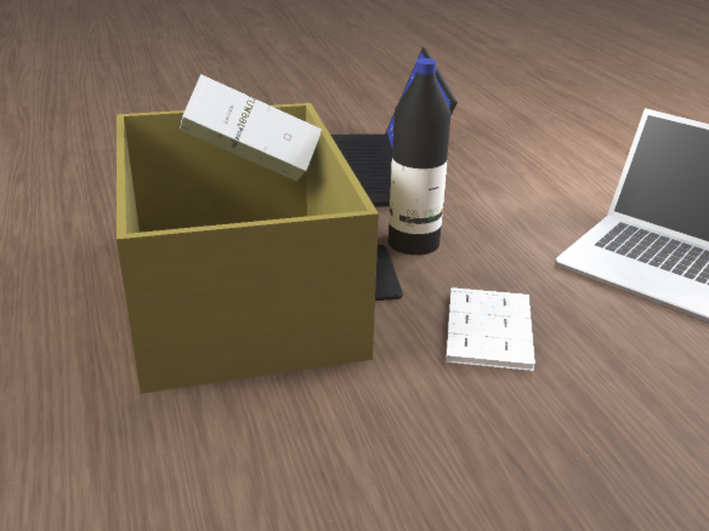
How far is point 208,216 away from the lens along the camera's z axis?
1.315m

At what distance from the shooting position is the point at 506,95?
2.013m

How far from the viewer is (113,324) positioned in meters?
1.110

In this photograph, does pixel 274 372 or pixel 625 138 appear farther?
pixel 625 138

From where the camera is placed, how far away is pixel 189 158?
1.255 metres

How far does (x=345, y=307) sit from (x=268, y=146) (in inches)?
11.54

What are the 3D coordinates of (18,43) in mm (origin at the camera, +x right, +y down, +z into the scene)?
(-970, -644, 2300)

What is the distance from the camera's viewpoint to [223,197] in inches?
51.33

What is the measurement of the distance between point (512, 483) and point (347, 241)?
33.7 centimetres

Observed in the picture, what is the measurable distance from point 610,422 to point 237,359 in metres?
0.469

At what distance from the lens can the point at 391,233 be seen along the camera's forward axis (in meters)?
1.302

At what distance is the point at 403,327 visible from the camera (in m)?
1.116

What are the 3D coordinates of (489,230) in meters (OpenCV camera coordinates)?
(0.238, -0.061, 1.373)

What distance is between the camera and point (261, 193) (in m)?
1.317

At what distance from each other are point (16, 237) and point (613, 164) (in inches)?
45.91

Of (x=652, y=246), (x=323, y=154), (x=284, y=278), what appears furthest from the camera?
(x=652, y=246)

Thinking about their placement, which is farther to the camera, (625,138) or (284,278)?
(625,138)
